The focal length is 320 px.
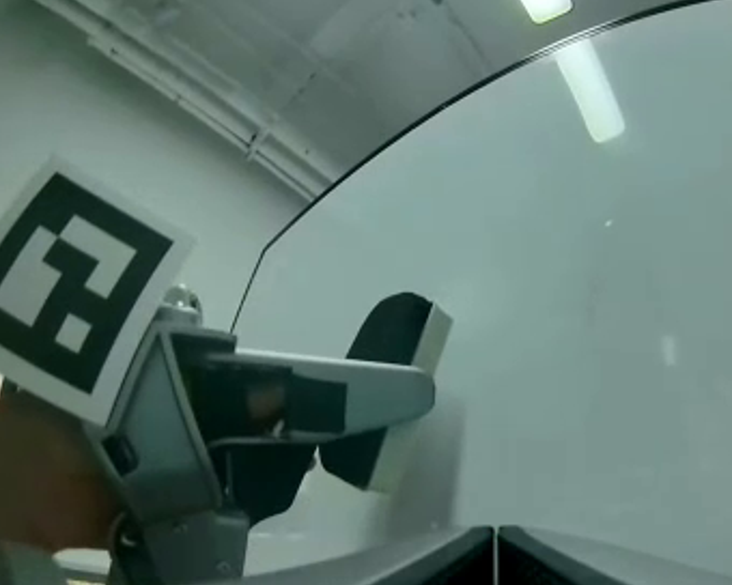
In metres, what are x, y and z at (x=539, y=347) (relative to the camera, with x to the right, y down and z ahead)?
(0.092, 0.028, 0.157)

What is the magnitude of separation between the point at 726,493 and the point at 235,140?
2254 mm

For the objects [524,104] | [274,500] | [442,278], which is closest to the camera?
[274,500]

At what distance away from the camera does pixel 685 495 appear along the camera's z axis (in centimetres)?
6.7

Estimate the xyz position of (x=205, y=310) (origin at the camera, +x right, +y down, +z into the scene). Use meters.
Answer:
(-0.872, 0.074, 1.840)

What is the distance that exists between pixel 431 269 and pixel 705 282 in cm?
19.6

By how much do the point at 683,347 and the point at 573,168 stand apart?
0.15 metres

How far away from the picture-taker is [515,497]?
12.6 centimetres

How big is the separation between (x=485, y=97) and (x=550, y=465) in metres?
0.41

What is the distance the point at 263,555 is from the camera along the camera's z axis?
0.29 metres

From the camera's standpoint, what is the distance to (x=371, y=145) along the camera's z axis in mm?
2510

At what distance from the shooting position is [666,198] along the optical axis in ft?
0.44

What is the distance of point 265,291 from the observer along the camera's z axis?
650mm

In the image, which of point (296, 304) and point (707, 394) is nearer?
point (707, 394)

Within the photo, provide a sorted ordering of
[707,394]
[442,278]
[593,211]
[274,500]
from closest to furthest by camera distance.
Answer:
[707,394] → [274,500] → [593,211] → [442,278]

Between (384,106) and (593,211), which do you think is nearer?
(593,211)

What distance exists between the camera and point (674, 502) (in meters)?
0.07

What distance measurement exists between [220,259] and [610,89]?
2.01m

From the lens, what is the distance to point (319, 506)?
0.25m

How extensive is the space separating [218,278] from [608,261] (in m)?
2.01

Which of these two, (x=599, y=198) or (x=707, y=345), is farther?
(x=599, y=198)

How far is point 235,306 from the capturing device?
1.94 m

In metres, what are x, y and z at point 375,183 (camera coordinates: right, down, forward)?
(0.009, -0.150, 0.469)
